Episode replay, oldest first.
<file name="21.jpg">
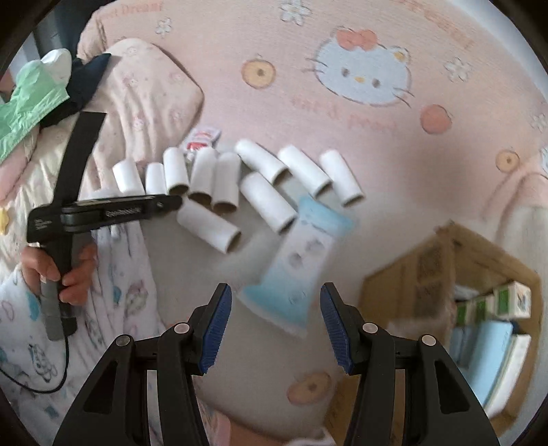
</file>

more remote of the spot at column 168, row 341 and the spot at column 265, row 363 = spot at column 265, row 363
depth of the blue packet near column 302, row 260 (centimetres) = 28.0
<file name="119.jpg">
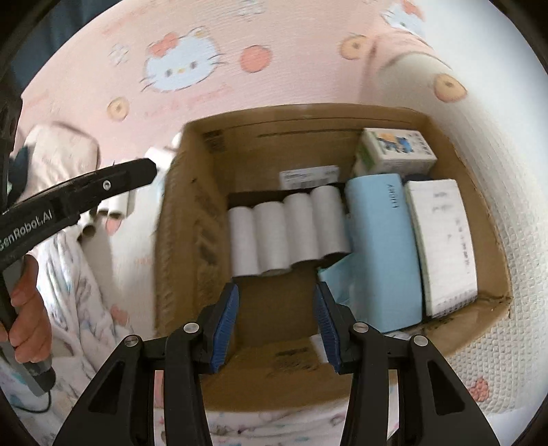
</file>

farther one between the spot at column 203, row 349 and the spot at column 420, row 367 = spot at column 203, row 349
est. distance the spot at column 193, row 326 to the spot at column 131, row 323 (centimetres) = 30.9
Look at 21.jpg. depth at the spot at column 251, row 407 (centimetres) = 23.6
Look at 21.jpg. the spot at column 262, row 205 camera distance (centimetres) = 30.7
